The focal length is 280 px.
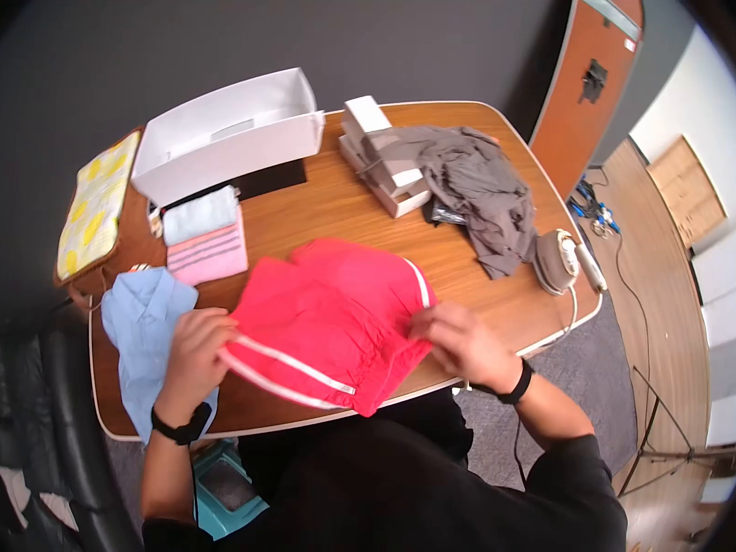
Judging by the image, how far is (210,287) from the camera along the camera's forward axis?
48.9 cm

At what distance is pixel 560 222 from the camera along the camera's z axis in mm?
629

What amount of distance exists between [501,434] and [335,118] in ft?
4.49

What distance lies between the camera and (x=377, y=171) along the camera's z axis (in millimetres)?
536

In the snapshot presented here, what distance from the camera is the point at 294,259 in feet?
1.62

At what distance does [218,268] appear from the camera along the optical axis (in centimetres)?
50.0

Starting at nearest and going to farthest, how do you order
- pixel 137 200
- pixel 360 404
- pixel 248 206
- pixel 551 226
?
pixel 360 404 → pixel 137 200 → pixel 248 206 → pixel 551 226

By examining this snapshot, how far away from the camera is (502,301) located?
1.731 feet

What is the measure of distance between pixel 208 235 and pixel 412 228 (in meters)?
0.42

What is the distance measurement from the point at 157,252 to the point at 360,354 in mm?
475

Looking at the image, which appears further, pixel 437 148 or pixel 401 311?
pixel 437 148

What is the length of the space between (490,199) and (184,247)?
641mm

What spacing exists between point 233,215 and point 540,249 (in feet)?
2.13

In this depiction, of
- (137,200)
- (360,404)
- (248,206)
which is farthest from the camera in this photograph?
(248,206)

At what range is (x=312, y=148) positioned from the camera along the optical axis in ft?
1.65

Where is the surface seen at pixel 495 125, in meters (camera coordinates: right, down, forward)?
(0.390, -0.455, 0.706)

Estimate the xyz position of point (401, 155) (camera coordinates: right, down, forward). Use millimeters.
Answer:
(66, -236, 514)

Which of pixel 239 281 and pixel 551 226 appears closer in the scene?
pixel 239 281

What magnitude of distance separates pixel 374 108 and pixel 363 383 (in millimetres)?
517

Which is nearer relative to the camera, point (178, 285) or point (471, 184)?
point (178, 285)

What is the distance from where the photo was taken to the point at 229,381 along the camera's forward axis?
457 millimetres

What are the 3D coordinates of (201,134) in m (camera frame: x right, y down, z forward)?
(-0.400, -0.351, 0.539)

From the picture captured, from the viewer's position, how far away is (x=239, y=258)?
51.3 centimetres
